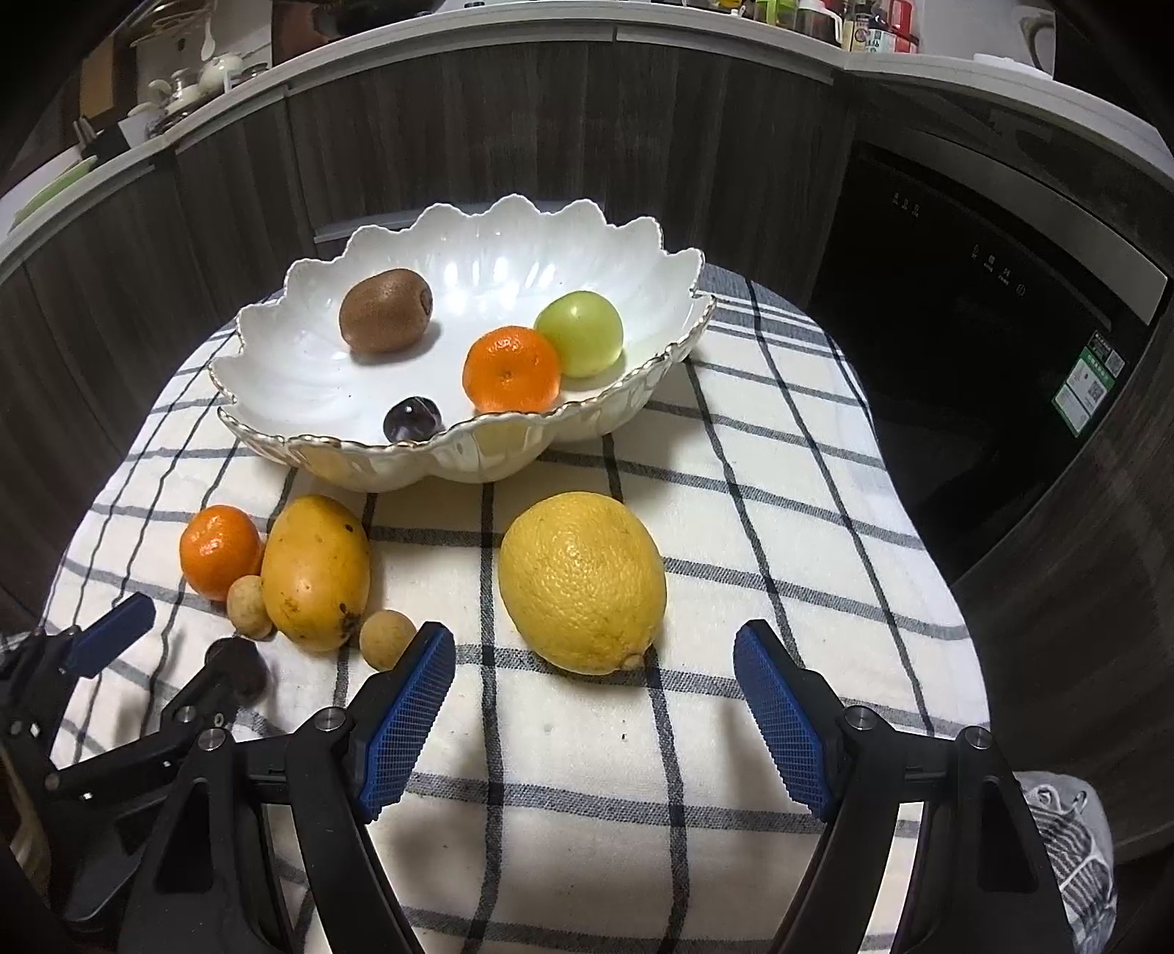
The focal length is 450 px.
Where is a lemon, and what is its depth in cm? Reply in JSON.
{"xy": [580, 568], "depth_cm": 12.8}
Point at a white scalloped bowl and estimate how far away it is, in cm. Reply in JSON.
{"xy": [307, 405], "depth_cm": 22.5}
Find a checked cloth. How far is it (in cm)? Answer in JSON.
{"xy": [617, 813], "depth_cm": 12.5}
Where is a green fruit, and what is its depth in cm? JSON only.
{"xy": [580, 323], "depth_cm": 21.5}
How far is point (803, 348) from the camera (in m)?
0.298
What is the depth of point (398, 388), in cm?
24.3
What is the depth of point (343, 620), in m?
0.142
